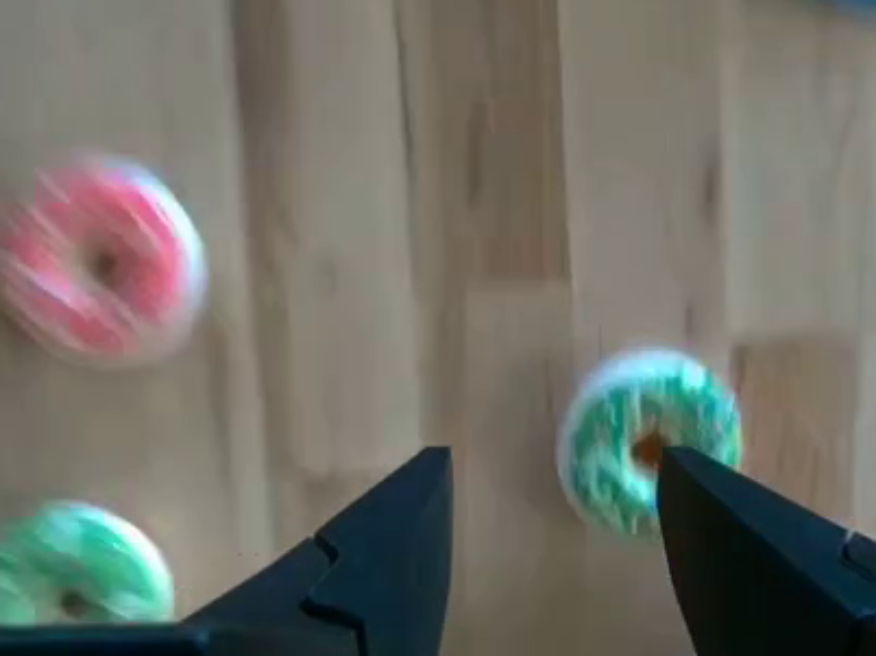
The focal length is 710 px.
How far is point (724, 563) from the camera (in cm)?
8.2
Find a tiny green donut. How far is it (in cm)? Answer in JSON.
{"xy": [68, 569], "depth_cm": 18.3}
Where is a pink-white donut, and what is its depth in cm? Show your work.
Location: (99, 245)
Edge pixels: (42, 340), (167, 189)
Size in the image = sqrt((167 - 42)**2 + (340 - 189)**2) = 196 px
Real size ~ 5.0 cm
Distance from the camera = focal length * real size / size in the image = 710 * 5.0 / 196 = 18.1 cm
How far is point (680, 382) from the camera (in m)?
0.187
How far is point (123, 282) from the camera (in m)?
0.178
